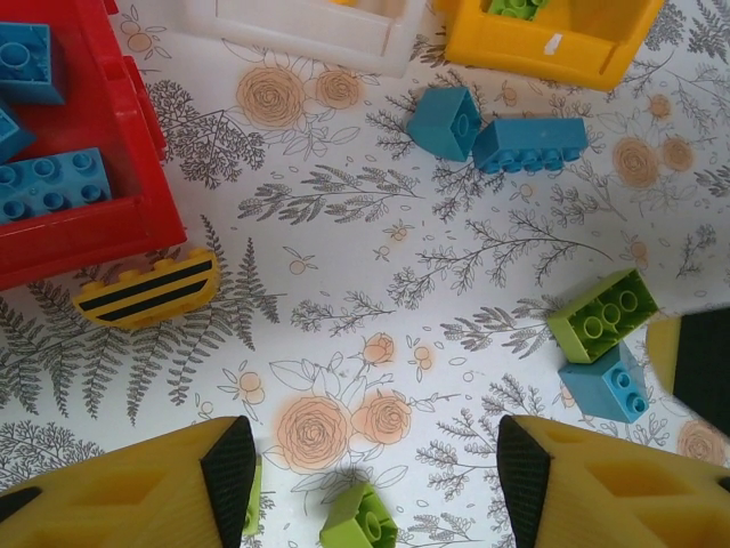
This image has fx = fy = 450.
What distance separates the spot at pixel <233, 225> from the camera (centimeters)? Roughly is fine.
25 centimeters
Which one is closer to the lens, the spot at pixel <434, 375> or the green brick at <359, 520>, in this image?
the green brick at <359, 520>
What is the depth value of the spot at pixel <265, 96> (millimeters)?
263 millimeters
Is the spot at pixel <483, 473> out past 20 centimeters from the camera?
yes
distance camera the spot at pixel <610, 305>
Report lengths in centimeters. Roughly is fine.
27 centimeters
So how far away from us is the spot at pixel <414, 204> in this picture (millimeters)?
274 millimeters
